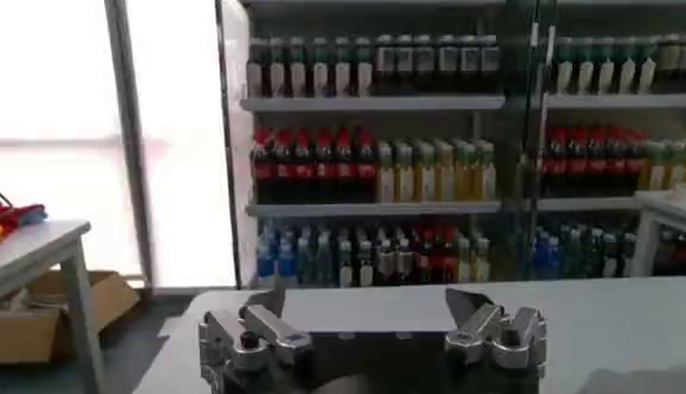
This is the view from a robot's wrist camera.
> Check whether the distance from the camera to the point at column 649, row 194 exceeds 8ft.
no
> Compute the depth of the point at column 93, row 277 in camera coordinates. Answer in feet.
Close to 6.5ft.
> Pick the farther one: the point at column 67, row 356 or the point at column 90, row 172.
The point at column 90, row 172 is farther.
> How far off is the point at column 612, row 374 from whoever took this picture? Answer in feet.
1.4ft or so.
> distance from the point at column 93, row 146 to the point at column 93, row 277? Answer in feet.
About 2.2ft apart.
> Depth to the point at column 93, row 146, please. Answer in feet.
Somewhere near 6.4ft.
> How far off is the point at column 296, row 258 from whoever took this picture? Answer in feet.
Somewhere near 4.6ft.
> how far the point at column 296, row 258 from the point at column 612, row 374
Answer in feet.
Around 3.6ft.
